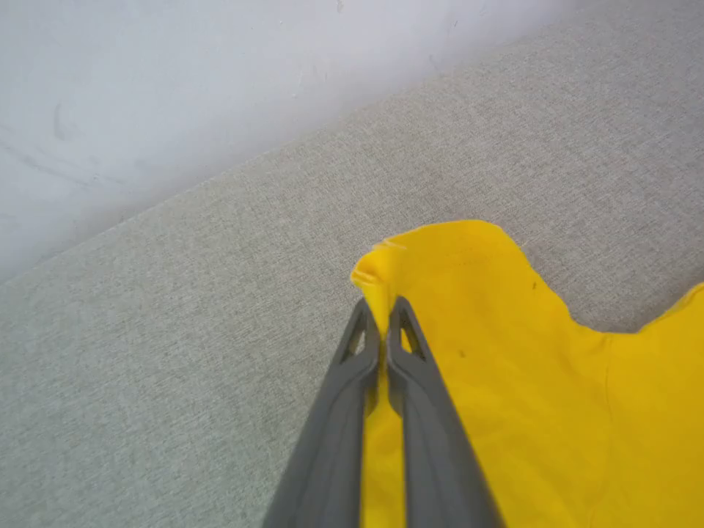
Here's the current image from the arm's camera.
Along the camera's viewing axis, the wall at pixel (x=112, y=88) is 284 millimetres out.
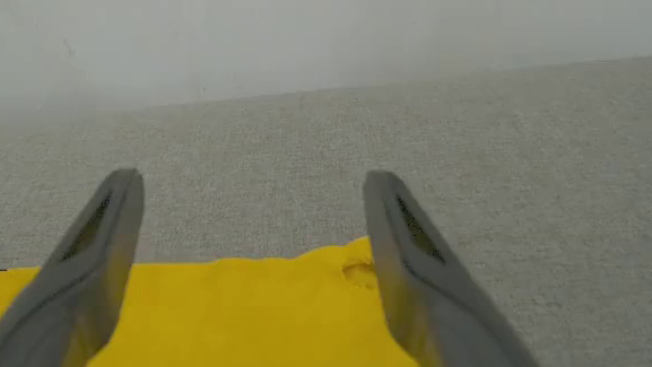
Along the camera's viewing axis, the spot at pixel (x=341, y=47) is 515 millimetres out.
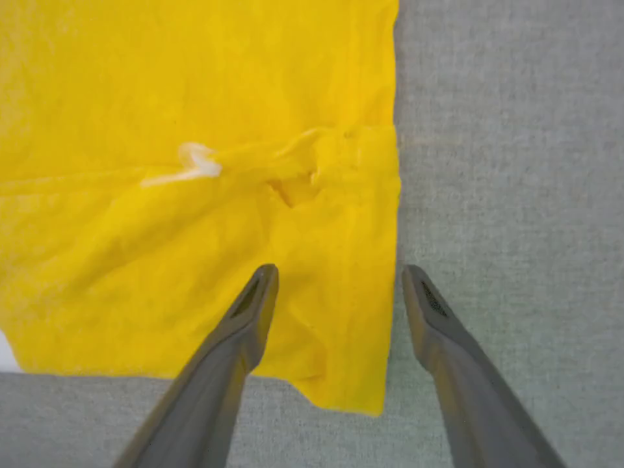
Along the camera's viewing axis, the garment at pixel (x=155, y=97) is 119 millimetres out.
